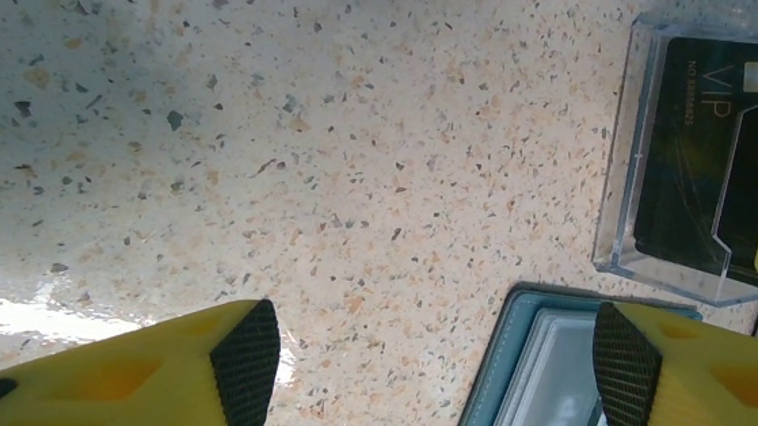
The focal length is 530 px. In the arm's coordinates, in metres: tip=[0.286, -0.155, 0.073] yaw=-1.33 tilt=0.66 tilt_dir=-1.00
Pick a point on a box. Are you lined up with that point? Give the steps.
Box: pixel (625, 178)
Spot straight below the gripper: (298, 210)
Error right in the picture ≈ 0.144 m
Error up in the picture ≈ -0.021 m (measured parallel to the ground, though from here the point appears above the landing spot)
Picture right, in the arm's axes = (cos(yaw), sin(yaw)) = (cos(-1.33), sin(-1.33)) = (0.238, -0.971)
Picture up, in the arm's axes = (-sin(yaw), cos(yaw)) = (0.971, 0.238)
Move = error right * picture right + error up * picture up = 0.144 * (0.238, -0.971) + (-0.021) * (0.971, 0.238) = (0.014, -0.145) m
New position = tip + move = (0.286, -0.155) + (0.014, -0.145) = (0.300, -0.300) m
Distance to move = sqrt(0.014^2 + (-0.145)^2) = 0.146 m
Lined up (within 0.02 m)? 0.146 >= 0.02, so no
